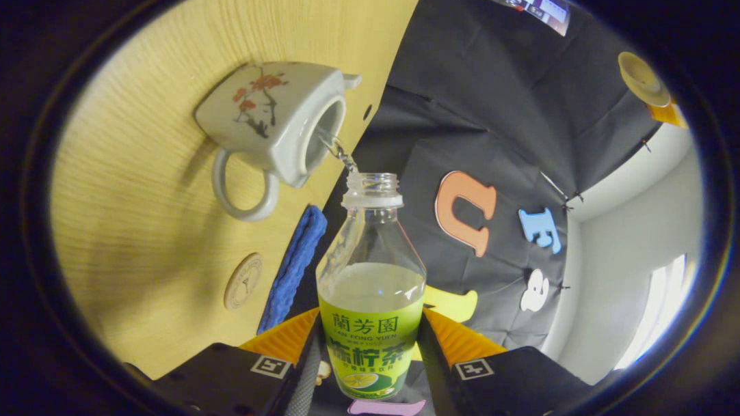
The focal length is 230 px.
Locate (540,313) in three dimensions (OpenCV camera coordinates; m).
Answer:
(0.915, 0.636, 0.769)

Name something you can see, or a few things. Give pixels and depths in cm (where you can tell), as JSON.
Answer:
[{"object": "coaster", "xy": [243, 281]}, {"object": "table", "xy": [141, 201]}, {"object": "tipped water bottle", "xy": [372, 283]}, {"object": "blue cloth", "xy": [291, 266]}, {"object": "teapot", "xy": [271, 123], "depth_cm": 7.9}]

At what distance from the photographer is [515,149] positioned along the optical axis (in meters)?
0.975

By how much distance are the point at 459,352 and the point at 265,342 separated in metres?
0.096

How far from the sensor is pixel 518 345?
2.198 ft

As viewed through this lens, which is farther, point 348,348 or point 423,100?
point 423,100

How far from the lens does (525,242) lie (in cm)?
86.7

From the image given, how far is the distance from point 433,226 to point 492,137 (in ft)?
2.287

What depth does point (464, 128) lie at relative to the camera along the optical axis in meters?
0.939

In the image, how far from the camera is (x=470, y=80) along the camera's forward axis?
2.384ft

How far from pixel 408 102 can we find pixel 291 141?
38.22 inches

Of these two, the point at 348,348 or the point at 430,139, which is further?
the point at 430,139

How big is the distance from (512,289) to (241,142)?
105.7 cm

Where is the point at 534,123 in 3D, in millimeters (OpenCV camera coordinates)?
(820, -494, 788)

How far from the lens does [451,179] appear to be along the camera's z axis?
0.828 m

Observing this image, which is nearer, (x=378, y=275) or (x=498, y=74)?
(x=378, y=275)

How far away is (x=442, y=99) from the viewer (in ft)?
2.840

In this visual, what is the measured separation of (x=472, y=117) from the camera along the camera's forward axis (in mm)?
899
